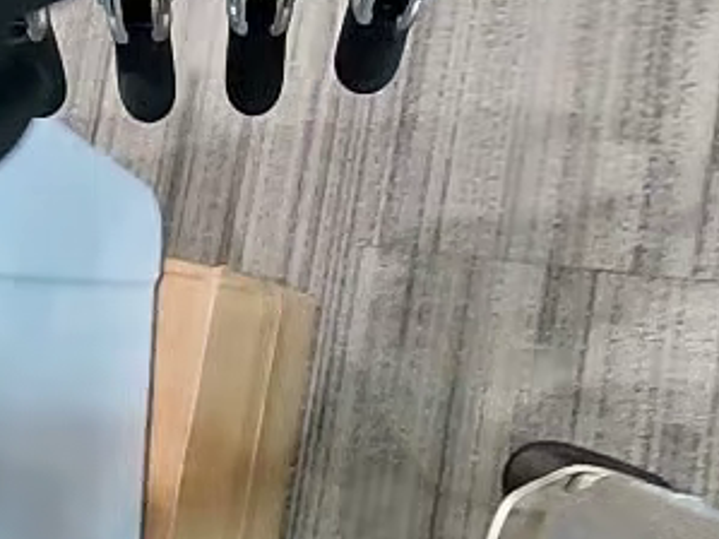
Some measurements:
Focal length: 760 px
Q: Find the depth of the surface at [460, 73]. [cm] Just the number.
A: 61.6
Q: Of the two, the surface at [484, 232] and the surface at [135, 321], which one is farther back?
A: surface at [484, 232]
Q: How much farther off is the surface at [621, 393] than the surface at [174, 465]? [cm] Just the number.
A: 11.3
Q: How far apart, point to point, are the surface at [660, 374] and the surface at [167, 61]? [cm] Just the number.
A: 46.5
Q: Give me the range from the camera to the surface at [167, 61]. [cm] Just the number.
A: 17.0
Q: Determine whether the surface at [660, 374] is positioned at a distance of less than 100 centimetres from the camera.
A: Yes.
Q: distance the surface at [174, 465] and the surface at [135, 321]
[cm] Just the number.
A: 9.2
